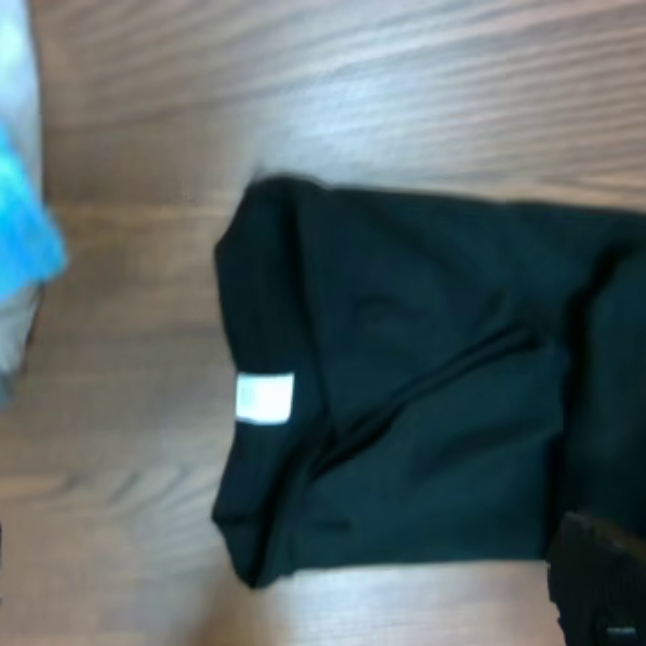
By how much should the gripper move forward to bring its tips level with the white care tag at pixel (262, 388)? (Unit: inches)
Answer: Roughly 8.5 inches.
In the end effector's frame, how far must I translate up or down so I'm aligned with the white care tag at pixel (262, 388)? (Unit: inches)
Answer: Go 4.3 inches down.
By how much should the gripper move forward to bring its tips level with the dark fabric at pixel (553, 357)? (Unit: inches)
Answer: Roughly 8.8 inches.
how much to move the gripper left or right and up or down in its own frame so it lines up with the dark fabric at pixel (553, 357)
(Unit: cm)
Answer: It's 16.0 centimeters right and 9.3 centimeters down.
